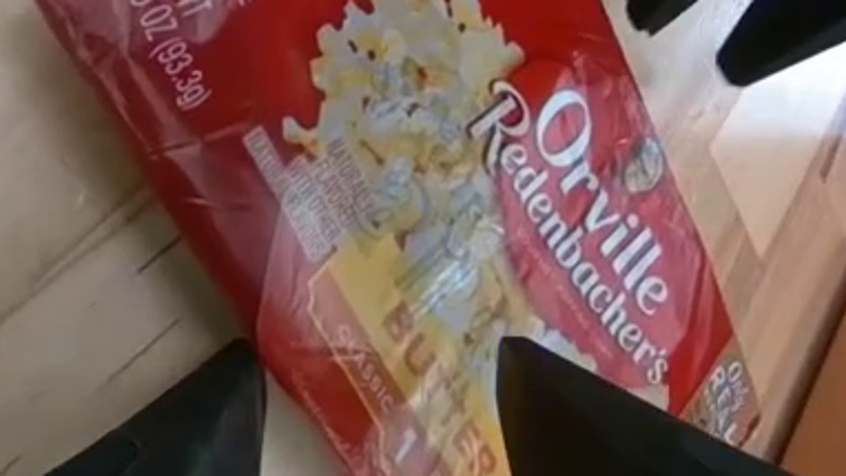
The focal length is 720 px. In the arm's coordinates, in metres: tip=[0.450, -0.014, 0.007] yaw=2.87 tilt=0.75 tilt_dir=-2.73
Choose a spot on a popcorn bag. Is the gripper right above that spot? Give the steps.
Popcorn bag: at (317, 3)
Spot straight below the gripper: (389, 364)
Gap right in the image ≈ -0.018 m
Gap up in the image ≈ 0.050 m
Image right, in the arm's axes = (cos(yaw), sin(yaw)) = (cos(2.87), sin(2.87)) = (-0.963, 0.268)
Image up, in the arm's axes = (-sin(yaw), cos(yaw)) = (-0.268, -0.963)
Move = gap right × image right + gap up × image up = -0.018 × (-0.963, 0.268) + 0.050 × (-0.268, -0.963) = (0.004, -0.053) m
Goal = tip + move = (0.450, -0.014) + (0.004, -0.053) = (0.454, -0.067) m
Length of the move = √(0.004² + (-0.053)²) = 0.053 m
Lined up (within 0.02 m)? 0.053 ≥ 0.02, so no
